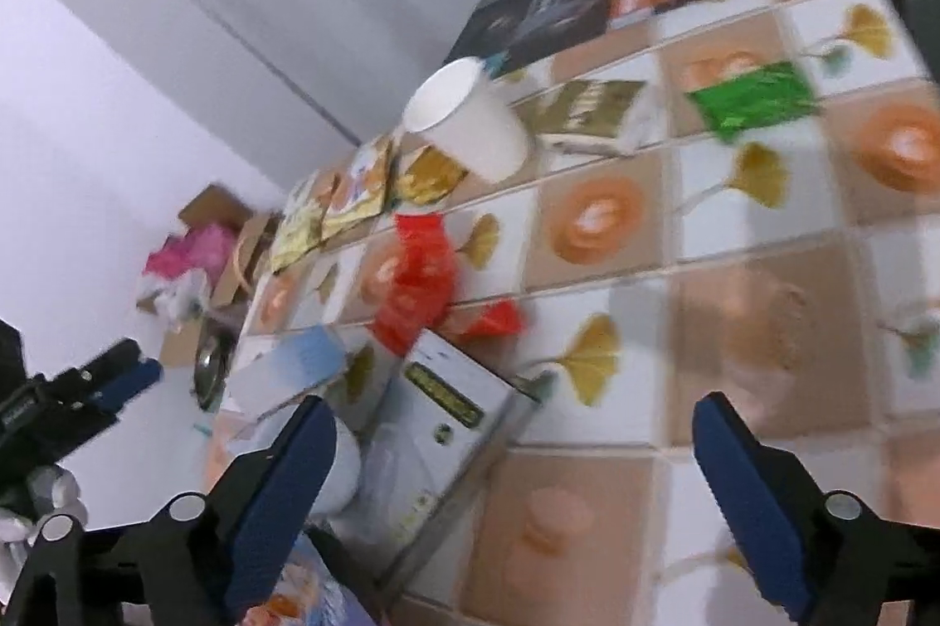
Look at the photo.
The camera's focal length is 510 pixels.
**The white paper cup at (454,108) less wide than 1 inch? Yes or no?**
No

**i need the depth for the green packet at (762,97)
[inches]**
10.7 inches

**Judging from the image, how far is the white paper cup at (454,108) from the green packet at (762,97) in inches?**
8.0 inches

